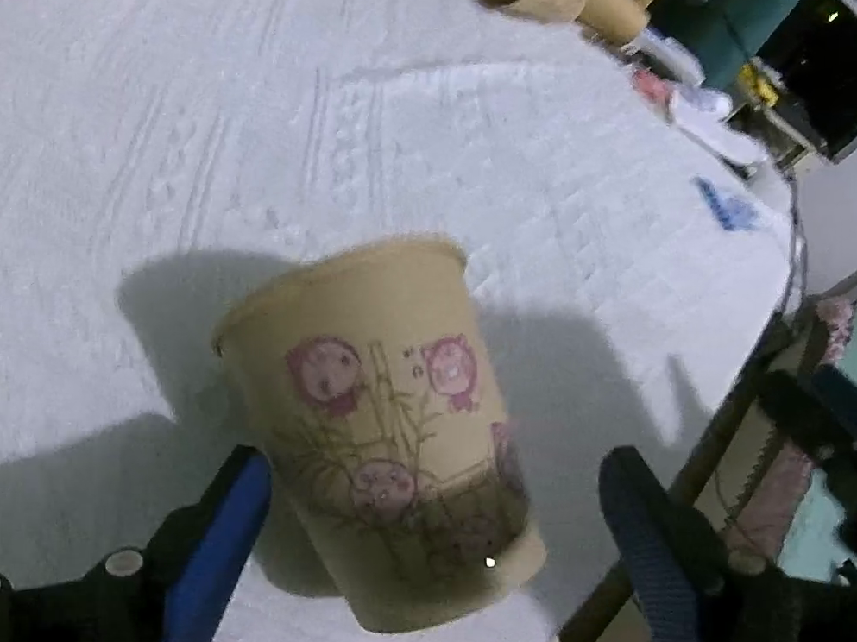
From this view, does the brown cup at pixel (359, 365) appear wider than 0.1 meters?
No
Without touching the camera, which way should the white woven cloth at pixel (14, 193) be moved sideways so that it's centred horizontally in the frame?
Right
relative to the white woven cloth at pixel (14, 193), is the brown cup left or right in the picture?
Right
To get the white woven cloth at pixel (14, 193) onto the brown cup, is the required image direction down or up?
Down
